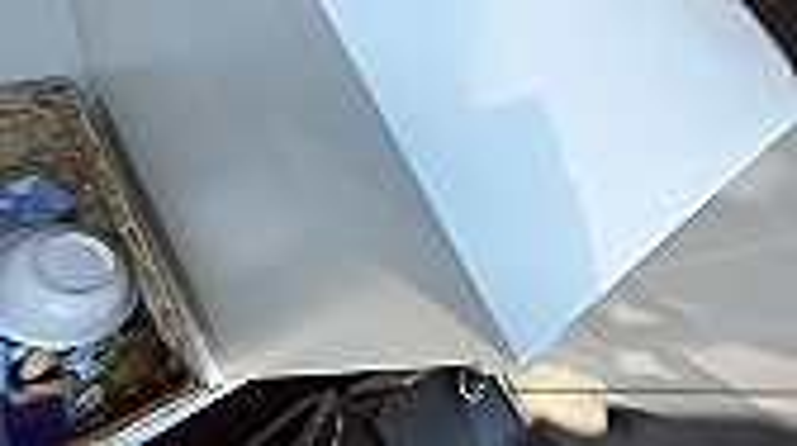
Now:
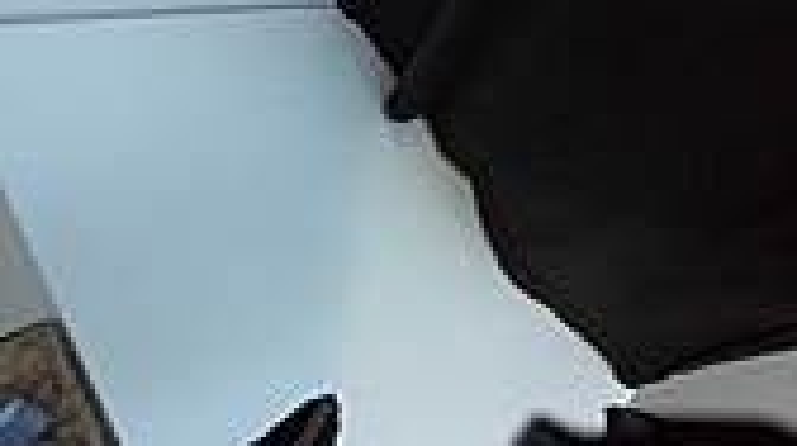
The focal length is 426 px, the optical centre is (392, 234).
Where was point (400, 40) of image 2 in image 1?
out of view
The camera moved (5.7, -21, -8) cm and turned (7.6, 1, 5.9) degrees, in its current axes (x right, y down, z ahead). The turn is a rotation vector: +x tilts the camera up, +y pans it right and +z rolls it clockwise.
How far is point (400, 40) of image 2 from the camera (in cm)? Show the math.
In image 1: out of view, so can't triangulate
Depth ~ 40.4 cm
